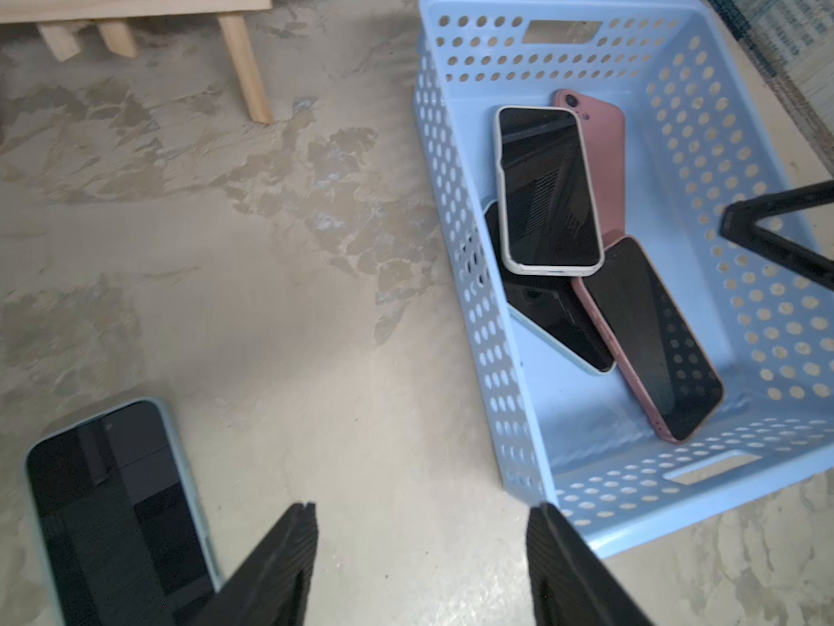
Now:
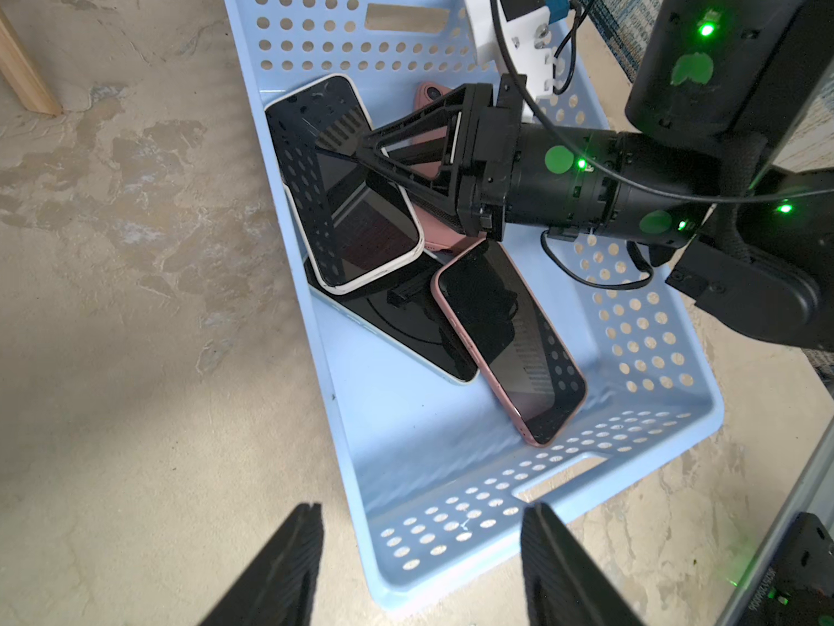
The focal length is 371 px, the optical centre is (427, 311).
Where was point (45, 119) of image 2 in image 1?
[261, 127]
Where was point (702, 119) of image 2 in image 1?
moved
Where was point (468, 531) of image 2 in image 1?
[626, 503]
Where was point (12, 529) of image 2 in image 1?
[244, 451]
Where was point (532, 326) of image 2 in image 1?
[667, 323]
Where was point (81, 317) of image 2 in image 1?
[288, 288]
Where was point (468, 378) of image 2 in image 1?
[604, 368]
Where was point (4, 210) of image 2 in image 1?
[235, 199]
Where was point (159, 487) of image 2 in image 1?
[346, 433]
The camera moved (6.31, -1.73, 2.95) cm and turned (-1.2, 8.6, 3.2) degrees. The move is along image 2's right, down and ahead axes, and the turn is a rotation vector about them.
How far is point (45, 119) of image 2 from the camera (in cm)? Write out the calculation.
In image 1: (261, 127)
Lens distortion: small, but non-square pixels can throw off triangulation
Depth by eye ≈ 23.2 cm
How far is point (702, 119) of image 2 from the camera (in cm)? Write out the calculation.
In image 1: it moved, so can't triangulate
Depth by eye ≈ 16.0 cm
